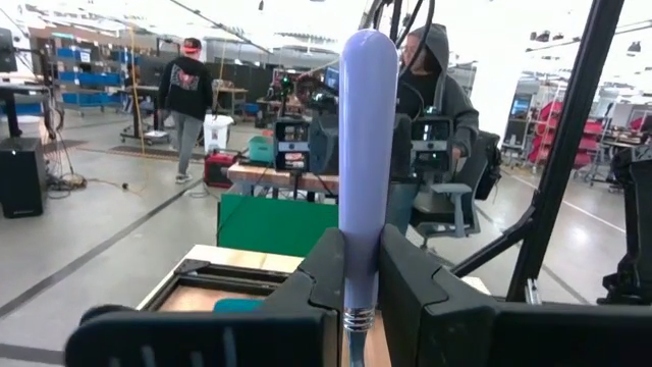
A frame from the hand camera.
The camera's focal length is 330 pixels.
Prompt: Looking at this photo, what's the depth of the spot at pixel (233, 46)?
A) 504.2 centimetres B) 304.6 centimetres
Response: A

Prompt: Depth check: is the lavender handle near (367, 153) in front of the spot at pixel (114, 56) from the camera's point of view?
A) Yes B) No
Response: A

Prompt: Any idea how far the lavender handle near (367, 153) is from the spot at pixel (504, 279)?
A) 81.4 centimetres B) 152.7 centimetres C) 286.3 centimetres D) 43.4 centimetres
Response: C

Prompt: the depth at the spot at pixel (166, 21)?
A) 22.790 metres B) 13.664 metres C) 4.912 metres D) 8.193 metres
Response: C

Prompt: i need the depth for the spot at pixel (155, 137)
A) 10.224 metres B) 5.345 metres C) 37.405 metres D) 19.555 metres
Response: B

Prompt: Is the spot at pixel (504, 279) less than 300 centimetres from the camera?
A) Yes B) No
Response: A

